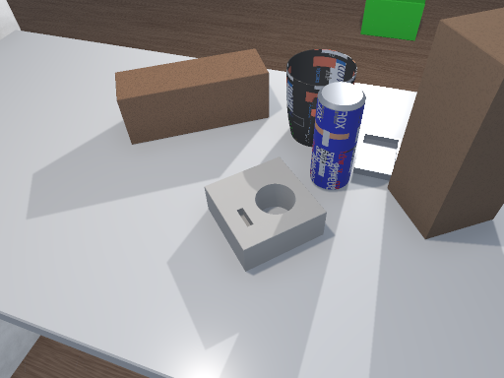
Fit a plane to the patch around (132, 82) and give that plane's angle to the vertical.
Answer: 90°
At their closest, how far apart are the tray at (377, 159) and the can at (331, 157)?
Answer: 7 mm
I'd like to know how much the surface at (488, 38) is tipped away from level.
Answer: 0°
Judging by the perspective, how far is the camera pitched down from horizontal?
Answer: 48°
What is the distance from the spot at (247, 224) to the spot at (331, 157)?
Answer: 129 mm
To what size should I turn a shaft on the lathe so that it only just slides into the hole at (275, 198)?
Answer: 47 mm
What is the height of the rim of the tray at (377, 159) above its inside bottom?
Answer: 8 mm
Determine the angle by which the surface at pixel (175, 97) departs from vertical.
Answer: 0°
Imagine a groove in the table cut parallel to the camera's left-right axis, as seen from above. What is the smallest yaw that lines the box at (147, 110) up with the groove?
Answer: 15°
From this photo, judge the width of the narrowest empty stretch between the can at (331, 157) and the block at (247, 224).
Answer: 34 mm
